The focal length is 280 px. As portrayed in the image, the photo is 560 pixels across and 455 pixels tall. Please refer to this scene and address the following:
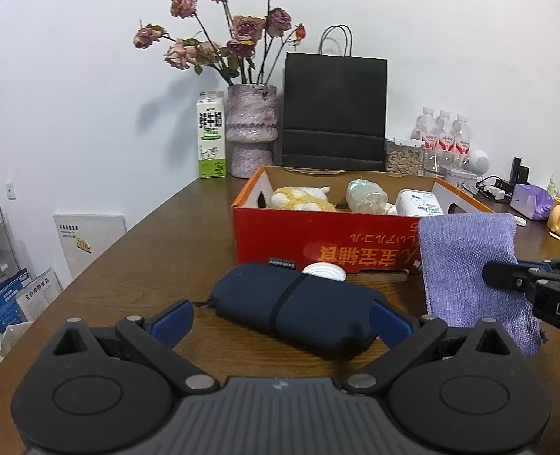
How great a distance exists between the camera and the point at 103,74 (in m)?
0.716

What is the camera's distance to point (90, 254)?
99.3cm

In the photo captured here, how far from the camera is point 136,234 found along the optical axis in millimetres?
392

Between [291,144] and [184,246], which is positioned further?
[291,144]

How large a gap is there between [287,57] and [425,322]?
681 millimetres

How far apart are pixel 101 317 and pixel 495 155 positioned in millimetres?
1095

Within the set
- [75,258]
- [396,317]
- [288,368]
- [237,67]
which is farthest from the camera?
[75,258]

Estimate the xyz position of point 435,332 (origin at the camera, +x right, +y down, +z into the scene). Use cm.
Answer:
(5.6, 3.8, 8.4)

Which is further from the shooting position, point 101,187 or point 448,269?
point 101,187

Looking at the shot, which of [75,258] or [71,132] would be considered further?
[75,258]

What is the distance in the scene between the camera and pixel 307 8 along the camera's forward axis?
0.611 metres

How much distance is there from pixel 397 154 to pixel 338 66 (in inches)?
10.73

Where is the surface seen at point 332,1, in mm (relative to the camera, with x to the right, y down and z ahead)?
(150, -658, 594)

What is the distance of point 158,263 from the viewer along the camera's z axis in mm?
317

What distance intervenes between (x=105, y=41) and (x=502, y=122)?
1410 mm

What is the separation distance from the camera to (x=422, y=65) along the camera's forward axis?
2.112 ft

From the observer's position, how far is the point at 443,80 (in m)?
0.651

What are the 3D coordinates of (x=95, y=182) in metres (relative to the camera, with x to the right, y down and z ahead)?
(-0.702, -0.176, 0.875)

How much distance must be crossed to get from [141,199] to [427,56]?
41.44 inches

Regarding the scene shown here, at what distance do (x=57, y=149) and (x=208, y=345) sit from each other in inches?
44.85

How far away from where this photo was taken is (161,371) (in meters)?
0.064

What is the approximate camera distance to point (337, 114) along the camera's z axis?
25.04 inches

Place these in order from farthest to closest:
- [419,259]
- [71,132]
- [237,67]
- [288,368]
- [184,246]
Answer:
[71,132] → [237,67] → [184,246] → [419,259] → [288,368]
